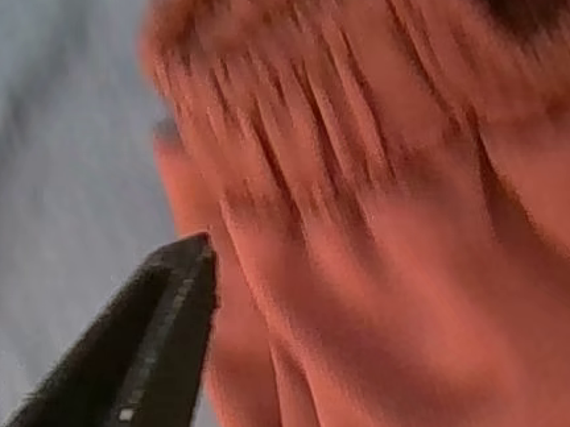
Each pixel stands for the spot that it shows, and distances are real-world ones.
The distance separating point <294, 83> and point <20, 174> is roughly 3.8 inches.
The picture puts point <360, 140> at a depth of 6.7 inches.
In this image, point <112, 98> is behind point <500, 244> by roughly 2.4 inches.
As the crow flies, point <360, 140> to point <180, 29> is 1.8 inches.
